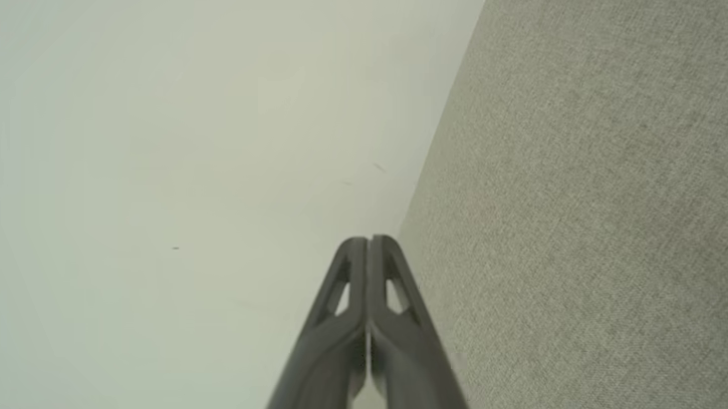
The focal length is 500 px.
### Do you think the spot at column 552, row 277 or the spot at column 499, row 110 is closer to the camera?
The spot at column 552, row 277.

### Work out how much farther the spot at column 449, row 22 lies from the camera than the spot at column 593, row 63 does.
~34.8 centimetres.

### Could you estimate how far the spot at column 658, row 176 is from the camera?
~18.7 centimetres.

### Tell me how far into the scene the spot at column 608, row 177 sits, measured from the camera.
~21.4 centimetres.

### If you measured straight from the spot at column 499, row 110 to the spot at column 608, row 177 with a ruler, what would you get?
~13.9 centimetres.

